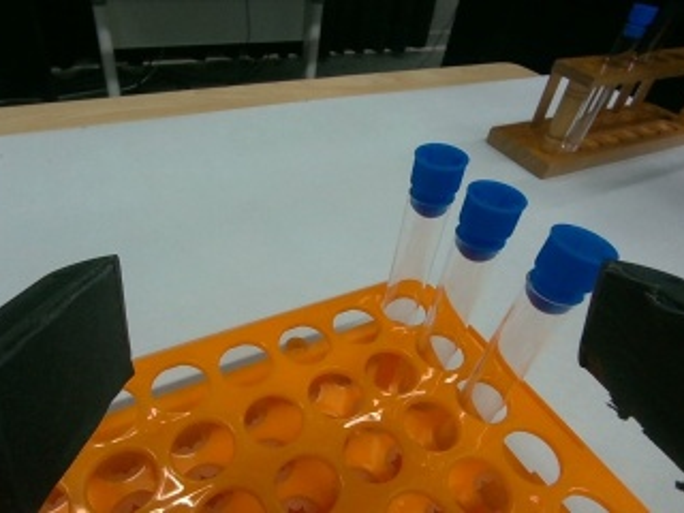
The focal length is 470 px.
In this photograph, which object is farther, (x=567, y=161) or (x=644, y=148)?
(x=644, y=148)

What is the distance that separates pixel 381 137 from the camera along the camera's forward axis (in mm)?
412

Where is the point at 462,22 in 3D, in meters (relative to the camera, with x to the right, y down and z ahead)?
(0.374, -0.733, 1.478)

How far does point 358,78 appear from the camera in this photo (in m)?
0.572

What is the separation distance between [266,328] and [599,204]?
1.043 feet

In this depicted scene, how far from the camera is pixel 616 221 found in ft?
1.185

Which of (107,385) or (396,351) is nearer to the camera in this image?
(107,385)

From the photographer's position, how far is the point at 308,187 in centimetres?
33.6

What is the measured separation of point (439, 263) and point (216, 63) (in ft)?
7.155

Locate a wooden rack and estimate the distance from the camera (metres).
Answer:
(623, 122), 0.480 metres

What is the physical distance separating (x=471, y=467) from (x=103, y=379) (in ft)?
0.377

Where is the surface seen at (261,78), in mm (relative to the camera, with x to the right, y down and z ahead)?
(-369, -813, 2093)

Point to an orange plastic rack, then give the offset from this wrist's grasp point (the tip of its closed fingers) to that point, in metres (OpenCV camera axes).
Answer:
(338, 426), offset (-0.003, 0.045, 0.031)

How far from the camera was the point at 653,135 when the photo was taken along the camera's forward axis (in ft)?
1.528

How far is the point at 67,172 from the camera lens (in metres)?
0.307

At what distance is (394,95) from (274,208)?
0.817 ft

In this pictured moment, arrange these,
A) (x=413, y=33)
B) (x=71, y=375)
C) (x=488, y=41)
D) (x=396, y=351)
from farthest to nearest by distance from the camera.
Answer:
(x=413, y=33) → (x=488, y=41) → (x=396, y=351) → (x=71, y=375)

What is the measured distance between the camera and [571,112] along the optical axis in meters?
0.379

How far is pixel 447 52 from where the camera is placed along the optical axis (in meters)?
1.568
